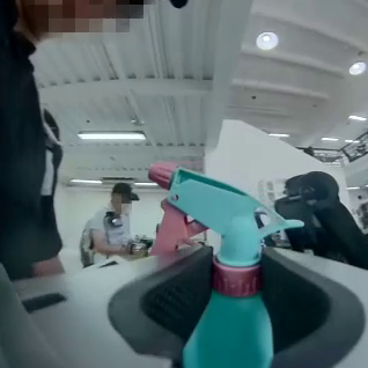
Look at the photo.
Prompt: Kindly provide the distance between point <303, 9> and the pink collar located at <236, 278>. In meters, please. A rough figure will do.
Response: Close to 5.5 m.

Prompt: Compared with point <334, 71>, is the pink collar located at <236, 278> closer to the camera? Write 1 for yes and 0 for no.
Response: 1

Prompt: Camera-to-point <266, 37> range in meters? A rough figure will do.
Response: Somewhere near 2.9 m.

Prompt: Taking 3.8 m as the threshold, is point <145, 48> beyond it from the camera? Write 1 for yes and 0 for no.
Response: 0

